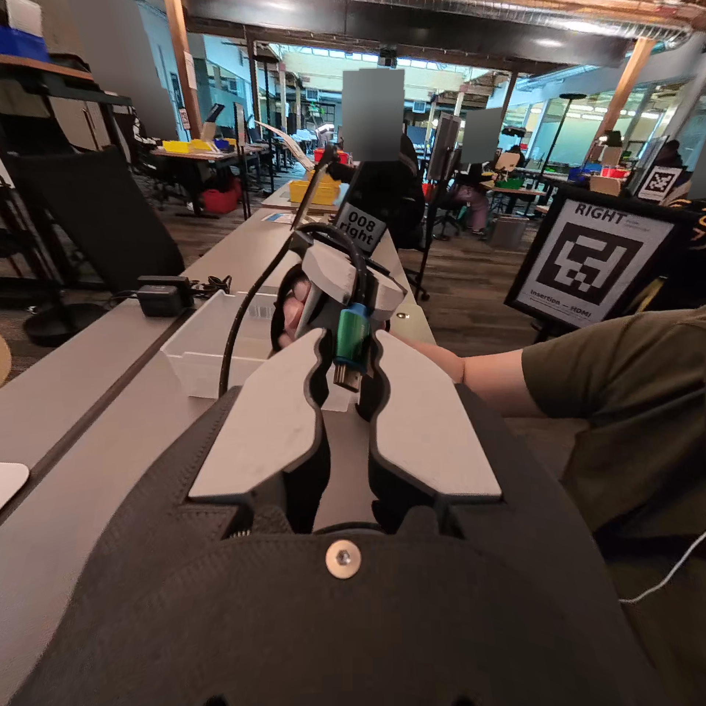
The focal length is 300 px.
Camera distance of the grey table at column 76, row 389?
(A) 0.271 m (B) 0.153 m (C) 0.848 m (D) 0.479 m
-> (D)
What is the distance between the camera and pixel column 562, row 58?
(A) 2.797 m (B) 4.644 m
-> (B)
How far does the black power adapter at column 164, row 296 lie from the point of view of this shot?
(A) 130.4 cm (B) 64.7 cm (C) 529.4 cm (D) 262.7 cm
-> (B)
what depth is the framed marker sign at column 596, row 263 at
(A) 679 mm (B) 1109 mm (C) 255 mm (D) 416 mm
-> (A)
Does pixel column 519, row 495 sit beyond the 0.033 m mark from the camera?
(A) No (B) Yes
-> (B)
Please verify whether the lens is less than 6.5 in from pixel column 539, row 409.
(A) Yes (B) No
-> (B)
